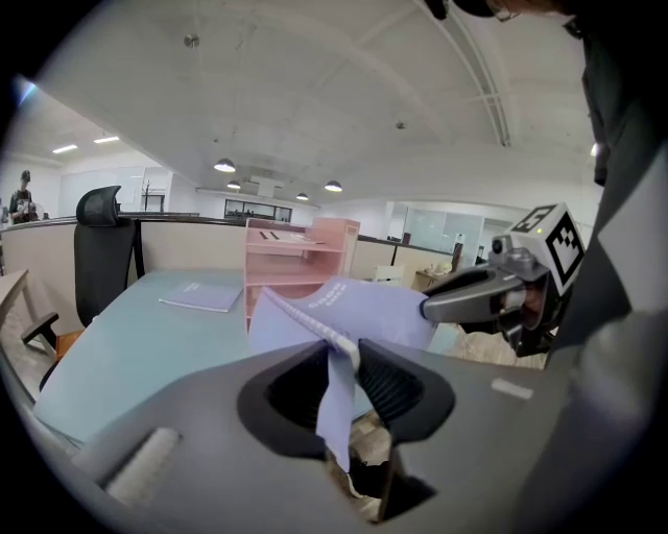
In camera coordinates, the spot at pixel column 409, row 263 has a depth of 1.6 m.
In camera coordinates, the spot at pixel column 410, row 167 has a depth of 3.5 m.
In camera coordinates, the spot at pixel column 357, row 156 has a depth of 4.1 m.
